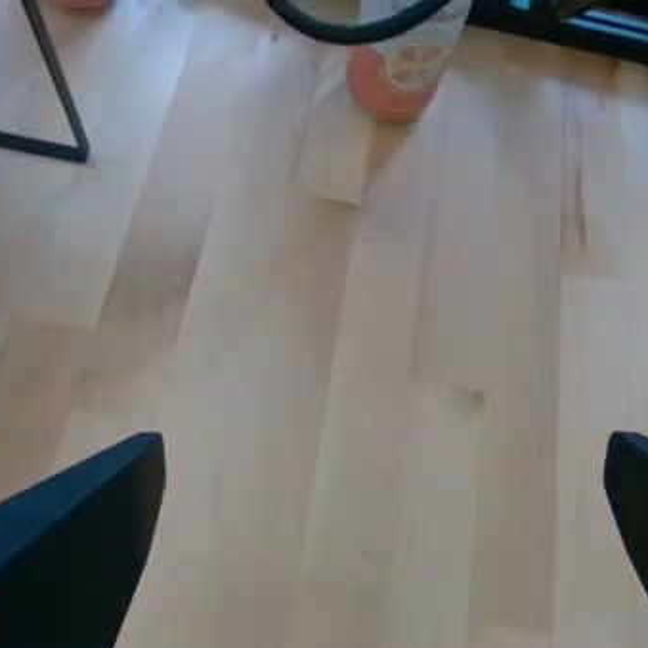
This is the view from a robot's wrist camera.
Turning the image 90 degrees clockwise, in which half would the black shelf leg at pixel 62,151 land, top or bottom? Answer: top
Should someone behind the camera, looking the same way, grab the black shelf leg at pixel 62,151 with their left or right hand if they want to reach across their body? Answer: right
